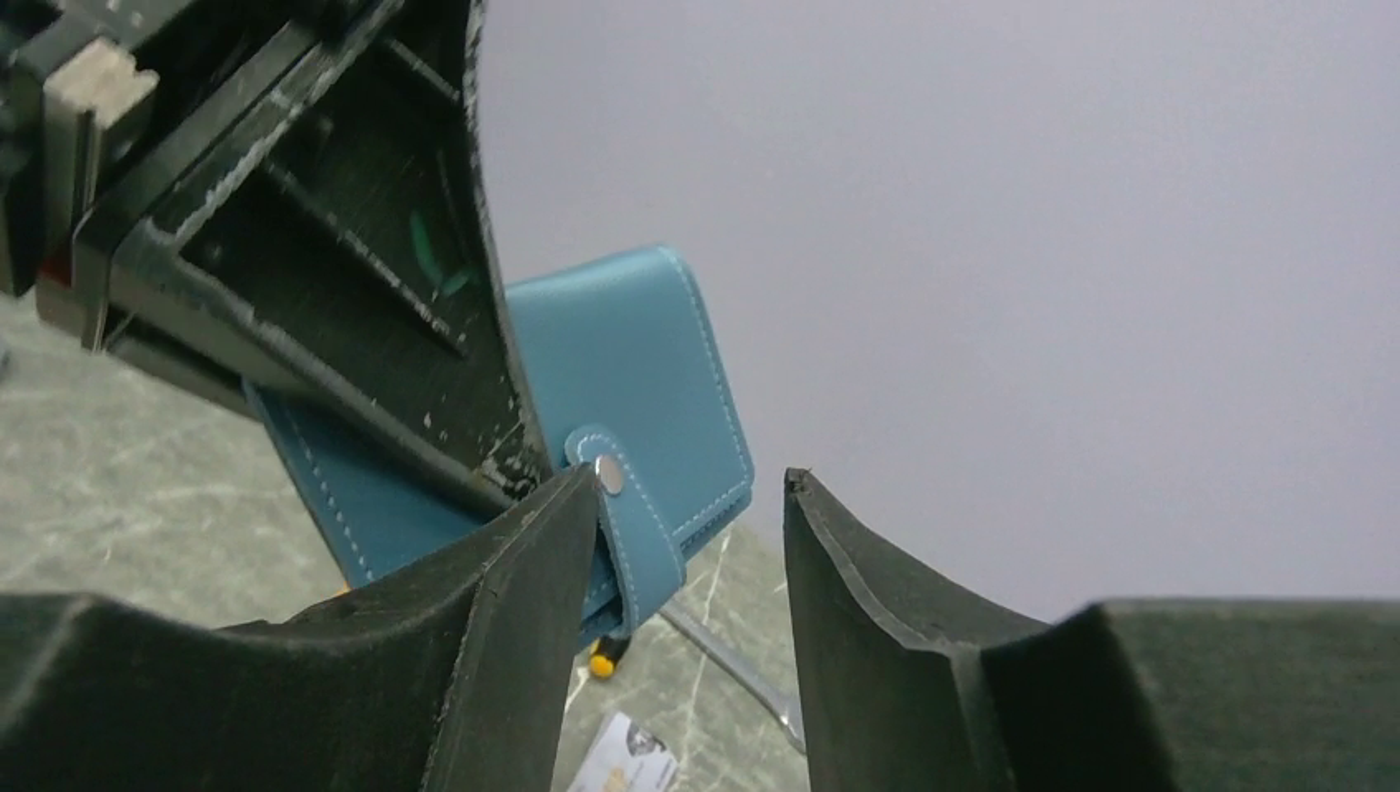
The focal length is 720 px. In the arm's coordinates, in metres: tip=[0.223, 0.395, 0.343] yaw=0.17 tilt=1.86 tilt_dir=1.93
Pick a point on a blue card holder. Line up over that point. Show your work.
Blue card holder: pixel (610, 320)
Going straight down, the gripper lands at: (648, 531)
Offset right in the picture: about -0.026 m
Offset up in the picture: about 0.035 m
Picture right, in the arm's axes = (cos(yaw), sin(yaw)) = (cos(0.17), sin(0.17)) = (0.986, 0.169)
Picture up, in the arm's axes = (-sin(yaw), cos(yaw)) = (-0.169, 0.986)
Move = offset right * picture right + offset up * picture up = -0.026 * (0.986, 0.169) + 0.035 * (-0.169, 0.986) = (-0.032, 0.030) m
New position = tip + move = (0.223, 0.395) + (-0.032, 0.030) = (0.191, 0.425) m
Length of the move = sqrt((-0.032)^2 + 0.030^2) = 0.044 m
Lined up before the move (within 0.02 m)? 0.044 >= 0.02, so no
